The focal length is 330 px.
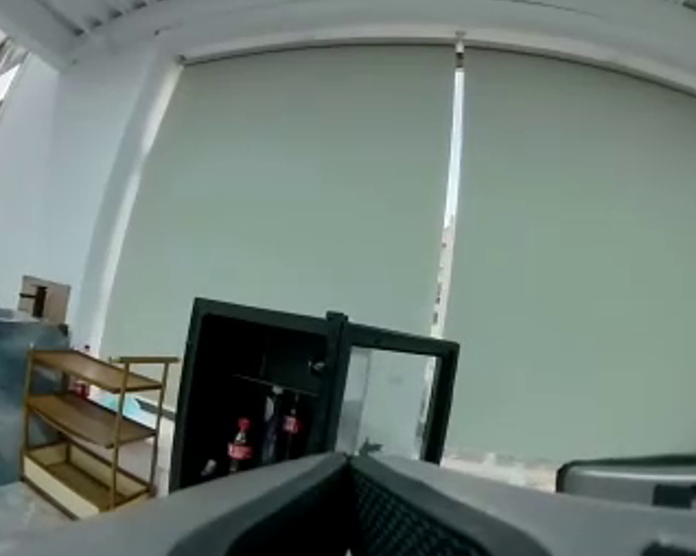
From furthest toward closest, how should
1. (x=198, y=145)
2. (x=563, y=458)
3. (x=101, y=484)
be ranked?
1. (x=198, y=145)
2. (x=101, y=484)
3. (x=563, y=458)

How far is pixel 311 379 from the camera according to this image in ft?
3.15

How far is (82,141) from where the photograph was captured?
172.6cm

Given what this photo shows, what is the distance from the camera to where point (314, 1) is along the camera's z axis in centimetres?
153.5

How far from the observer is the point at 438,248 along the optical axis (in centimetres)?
138.2

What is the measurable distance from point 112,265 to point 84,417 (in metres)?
0.87

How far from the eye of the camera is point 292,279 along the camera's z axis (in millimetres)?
1481

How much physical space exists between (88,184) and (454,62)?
2.16 metres

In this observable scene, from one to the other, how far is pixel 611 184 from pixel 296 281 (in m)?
1.54

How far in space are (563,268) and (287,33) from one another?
193.4 centimetres

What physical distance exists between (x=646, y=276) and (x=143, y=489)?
2.47 meters

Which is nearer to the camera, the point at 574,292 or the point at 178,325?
the point at 574,292

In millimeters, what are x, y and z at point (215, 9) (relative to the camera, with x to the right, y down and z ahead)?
(-803, -1654, 1642)

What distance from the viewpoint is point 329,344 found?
24.12 inches

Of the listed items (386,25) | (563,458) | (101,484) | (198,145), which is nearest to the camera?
(563,458)

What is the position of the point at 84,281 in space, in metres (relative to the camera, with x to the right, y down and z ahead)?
(-1.423, 0.002, 1.505)

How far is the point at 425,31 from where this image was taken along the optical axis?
154.7cm

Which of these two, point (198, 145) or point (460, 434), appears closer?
point (460, 434)

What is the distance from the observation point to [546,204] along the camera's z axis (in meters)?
1.33

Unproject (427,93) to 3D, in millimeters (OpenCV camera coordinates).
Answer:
(401, -942, 1538)

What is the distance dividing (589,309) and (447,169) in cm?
87.7

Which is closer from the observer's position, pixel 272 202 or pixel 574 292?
pixel 574 292

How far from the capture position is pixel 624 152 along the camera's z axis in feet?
4.24
